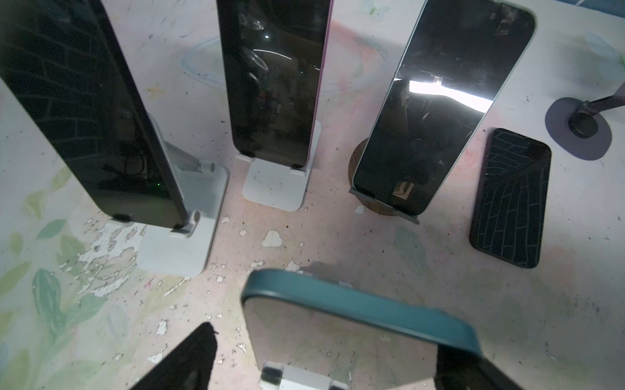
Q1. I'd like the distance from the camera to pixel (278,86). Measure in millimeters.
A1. 167 millimeters

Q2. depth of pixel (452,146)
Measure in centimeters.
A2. 18.1 centimeters

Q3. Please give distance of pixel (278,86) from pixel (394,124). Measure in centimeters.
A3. 9.7 centimeters

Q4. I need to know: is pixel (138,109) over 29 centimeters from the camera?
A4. No

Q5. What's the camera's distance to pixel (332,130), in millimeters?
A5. 279 millimeters

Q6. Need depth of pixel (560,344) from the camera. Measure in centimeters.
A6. 21.4 centimeters

